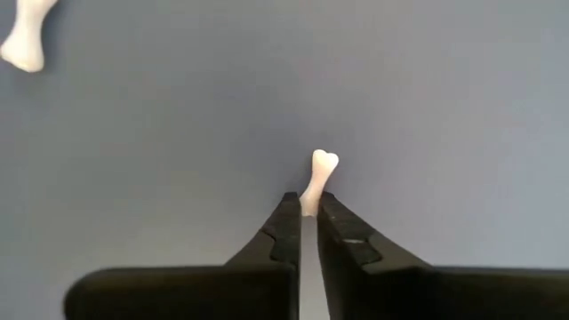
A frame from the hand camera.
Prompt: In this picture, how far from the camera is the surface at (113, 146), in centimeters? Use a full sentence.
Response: The surface at (113, 146) sits 8.2 cm from the camera.

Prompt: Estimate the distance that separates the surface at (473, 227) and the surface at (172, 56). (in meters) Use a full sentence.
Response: The vector from the surface at (473, 227) to the surface at (172, 56) has a length of 0.122 m.

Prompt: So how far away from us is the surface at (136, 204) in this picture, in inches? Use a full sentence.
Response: The camera sees the surface at (136, 204) at a depth of 3.5 in.

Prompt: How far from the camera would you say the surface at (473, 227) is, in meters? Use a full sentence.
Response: Along the camera's viewing axis, the surface at (473, 227) is 0.112 m out.

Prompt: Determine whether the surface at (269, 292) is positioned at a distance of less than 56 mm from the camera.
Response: Yes.

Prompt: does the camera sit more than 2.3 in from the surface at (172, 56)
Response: Yes.

